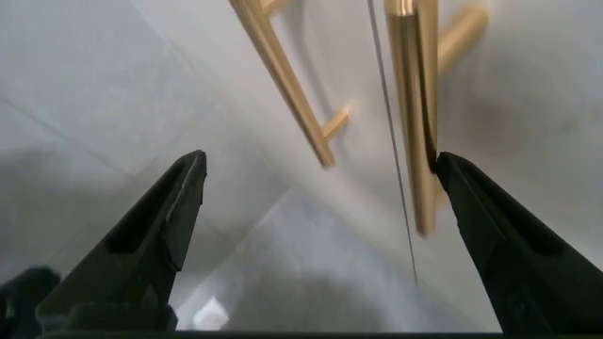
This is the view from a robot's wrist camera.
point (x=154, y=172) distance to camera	0.589 metres
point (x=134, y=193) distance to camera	0.593 metres
